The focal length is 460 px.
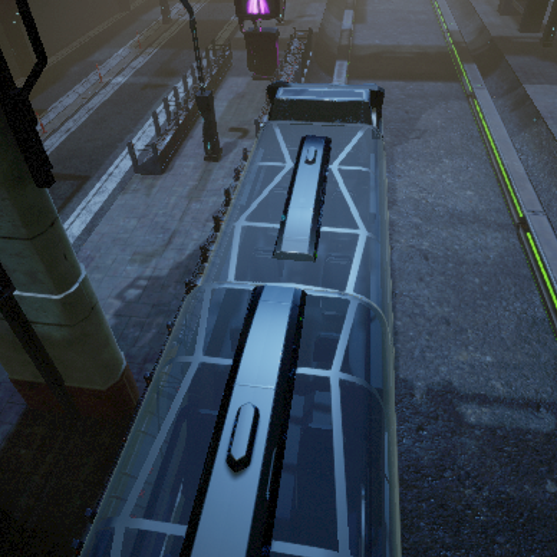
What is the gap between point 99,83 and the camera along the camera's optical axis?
71.4 feet

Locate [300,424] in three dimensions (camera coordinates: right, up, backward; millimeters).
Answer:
(284, -1810, -6053)

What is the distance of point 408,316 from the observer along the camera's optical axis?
12478 millimetres

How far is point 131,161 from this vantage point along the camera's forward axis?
1653 centimetres

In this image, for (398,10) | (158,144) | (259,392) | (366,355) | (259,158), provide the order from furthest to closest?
(398,10), (158,144), (259,158), (366,355), (259,392)

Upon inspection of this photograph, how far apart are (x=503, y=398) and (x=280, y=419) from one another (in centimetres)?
865

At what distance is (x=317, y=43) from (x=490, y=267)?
60.8 feet

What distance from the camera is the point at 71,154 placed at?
17047mm

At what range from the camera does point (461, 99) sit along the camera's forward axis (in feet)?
70.9

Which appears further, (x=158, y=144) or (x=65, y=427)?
(x=158, y=144)

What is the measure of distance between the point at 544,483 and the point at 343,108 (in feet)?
27.7

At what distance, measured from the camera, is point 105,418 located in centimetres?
944

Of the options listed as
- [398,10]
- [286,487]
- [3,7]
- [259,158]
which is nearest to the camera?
[286,487]

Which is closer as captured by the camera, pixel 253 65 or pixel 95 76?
pixel 253 65

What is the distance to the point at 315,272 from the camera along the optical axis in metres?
8.53

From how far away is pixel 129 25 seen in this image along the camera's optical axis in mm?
28736

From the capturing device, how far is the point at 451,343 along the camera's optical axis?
11828mm

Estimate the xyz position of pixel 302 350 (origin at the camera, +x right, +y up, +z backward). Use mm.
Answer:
(373, -1098, -7344)

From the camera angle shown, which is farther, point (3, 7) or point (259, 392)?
point (3, 7)

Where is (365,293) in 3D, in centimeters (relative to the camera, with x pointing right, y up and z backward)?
(152, -23, -811)

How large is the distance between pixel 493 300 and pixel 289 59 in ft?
50.0

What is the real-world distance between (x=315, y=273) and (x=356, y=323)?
133 cm

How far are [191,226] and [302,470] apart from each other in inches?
386
